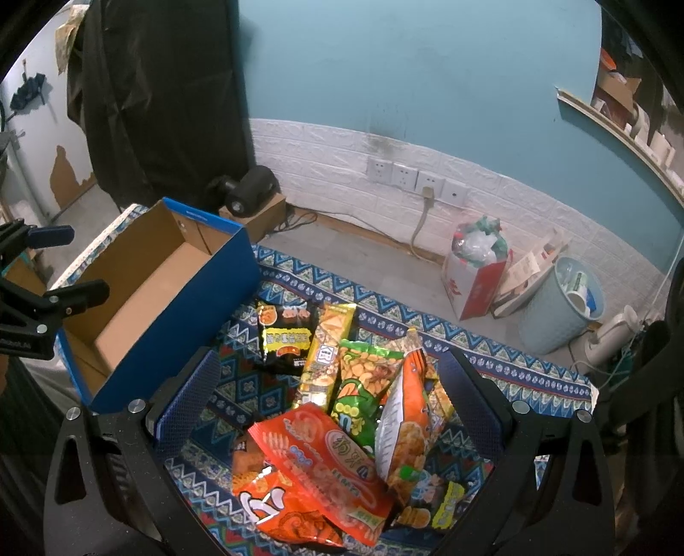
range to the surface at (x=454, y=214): 79 cm
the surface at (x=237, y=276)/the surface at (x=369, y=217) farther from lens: the surface at (x=369, y=217)
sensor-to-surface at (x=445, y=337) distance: 34 cm
